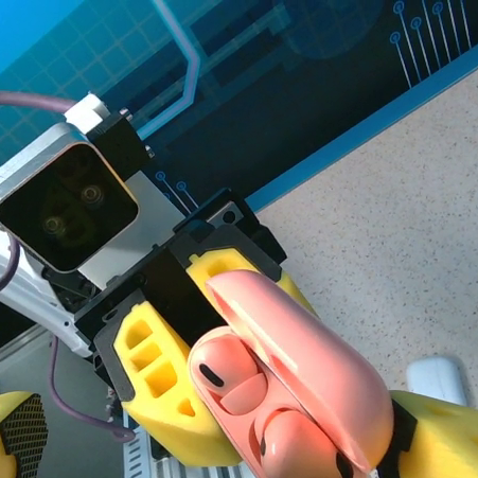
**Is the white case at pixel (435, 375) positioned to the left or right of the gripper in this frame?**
right

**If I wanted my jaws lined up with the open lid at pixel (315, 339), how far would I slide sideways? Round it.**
right: 2 cm

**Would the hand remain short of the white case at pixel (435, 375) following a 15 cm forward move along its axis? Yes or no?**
yes

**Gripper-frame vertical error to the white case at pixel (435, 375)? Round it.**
down: 19 cm

